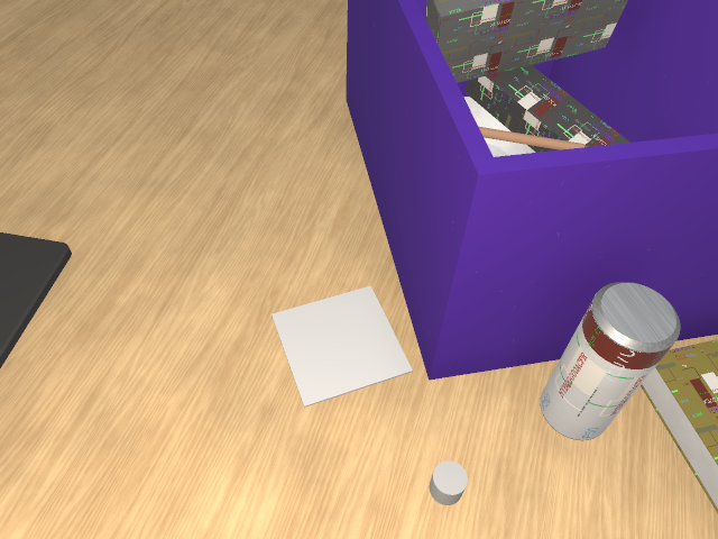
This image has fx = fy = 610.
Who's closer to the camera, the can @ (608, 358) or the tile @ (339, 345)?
The can.

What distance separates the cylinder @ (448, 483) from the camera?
0.420m.

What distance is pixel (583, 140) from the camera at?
0.542m.

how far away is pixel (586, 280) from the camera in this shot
0.423m.

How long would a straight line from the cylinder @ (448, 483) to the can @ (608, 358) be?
0.137m.

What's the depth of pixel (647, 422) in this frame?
0.477m.

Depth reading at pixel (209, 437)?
0.458m.

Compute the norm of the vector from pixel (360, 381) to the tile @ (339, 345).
0.038m.

